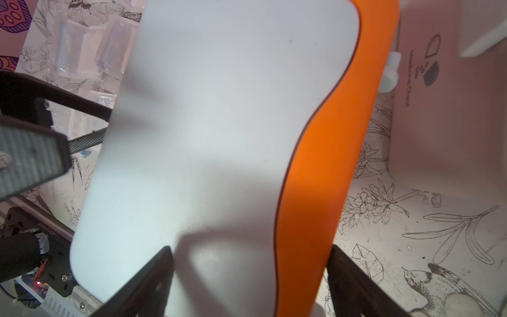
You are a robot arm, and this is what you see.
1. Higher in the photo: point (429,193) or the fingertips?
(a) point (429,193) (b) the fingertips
a
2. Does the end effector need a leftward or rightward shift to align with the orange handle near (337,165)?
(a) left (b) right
b
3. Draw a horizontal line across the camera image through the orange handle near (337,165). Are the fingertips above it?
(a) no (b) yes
a
